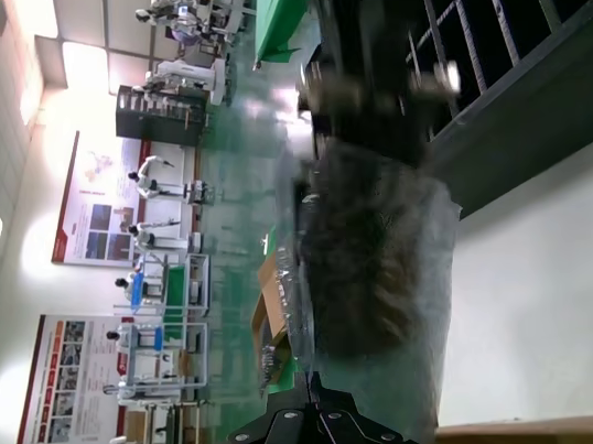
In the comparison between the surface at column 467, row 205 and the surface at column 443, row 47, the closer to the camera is the surface at column 443, row 47.
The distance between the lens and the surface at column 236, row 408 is 457 cm.
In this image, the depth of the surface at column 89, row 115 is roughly 810 cm.
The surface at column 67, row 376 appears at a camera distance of 661 cm.
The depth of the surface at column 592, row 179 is 42 cm.
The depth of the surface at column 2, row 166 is 655 cm.
